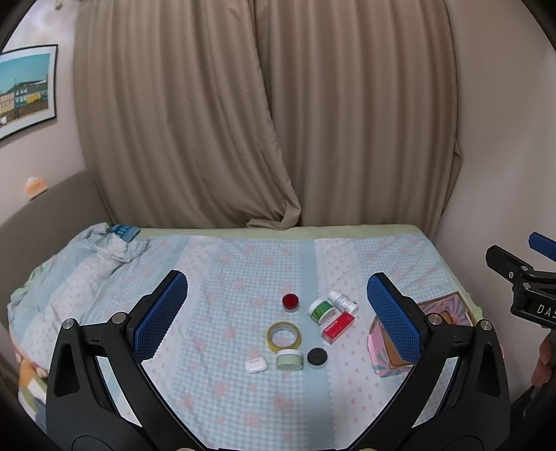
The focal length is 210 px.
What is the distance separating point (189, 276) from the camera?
83.9cm

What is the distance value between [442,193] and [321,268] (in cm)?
88.0

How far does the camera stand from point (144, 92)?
0.79 metres

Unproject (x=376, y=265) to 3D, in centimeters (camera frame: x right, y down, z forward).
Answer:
(42.5, 20.3, 82.5)

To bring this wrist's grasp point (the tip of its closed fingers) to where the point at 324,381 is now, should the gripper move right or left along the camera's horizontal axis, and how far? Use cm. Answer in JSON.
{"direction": "right", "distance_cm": 13.4}

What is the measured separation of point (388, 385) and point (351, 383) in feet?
0.37

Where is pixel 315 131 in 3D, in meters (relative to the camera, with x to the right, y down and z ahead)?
(0.176, -0.394, 0.907)

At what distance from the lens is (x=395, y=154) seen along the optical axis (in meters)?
0.96

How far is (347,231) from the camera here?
1082mm

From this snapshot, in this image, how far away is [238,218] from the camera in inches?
47.44

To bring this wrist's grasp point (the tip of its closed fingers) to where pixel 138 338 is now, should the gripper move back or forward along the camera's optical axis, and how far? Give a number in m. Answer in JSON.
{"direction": "back", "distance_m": 0.071}

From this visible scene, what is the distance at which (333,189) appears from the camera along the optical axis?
107.8cm

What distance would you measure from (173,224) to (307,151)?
896mm

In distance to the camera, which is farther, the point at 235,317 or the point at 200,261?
the point at 200,261

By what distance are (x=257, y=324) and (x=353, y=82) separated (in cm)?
108.1

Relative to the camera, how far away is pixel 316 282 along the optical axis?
79.3 cm

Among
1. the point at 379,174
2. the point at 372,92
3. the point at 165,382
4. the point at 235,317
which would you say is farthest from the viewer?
the point at 379,174

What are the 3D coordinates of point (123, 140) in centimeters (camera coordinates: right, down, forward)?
(-86.1, -43.8, 92.3)

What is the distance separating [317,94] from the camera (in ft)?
2.69

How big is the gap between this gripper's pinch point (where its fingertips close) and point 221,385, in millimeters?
555

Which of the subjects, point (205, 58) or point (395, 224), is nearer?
point (205, 58)

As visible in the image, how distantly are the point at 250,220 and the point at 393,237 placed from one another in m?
0.78

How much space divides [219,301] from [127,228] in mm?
896

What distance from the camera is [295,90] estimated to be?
0.85 meters

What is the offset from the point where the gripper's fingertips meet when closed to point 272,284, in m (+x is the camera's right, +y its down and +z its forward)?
(-0.015, 0.220, 0.670)

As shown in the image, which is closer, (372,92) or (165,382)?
(165,382)

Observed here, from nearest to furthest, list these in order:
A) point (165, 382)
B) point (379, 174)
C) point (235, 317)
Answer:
1. point (165, 382)
2. point (235, 317)
3. point (379, 174)
